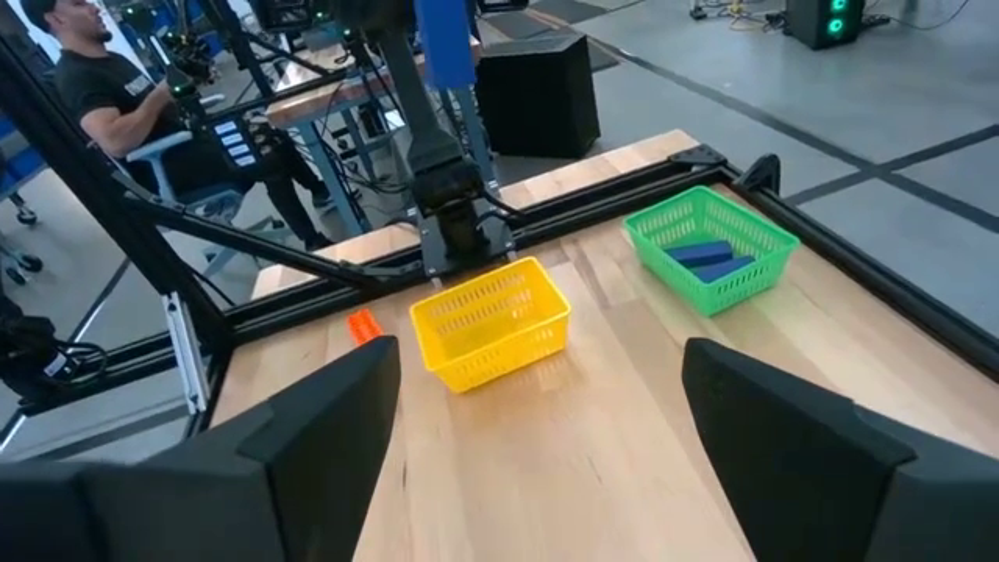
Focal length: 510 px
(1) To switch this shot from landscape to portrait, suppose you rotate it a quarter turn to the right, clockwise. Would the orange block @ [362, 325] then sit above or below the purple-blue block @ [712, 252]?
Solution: above
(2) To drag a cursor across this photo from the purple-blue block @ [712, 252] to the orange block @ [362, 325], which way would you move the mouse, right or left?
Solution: left
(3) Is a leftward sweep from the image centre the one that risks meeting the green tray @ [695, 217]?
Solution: no
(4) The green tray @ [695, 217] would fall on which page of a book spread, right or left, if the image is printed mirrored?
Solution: left
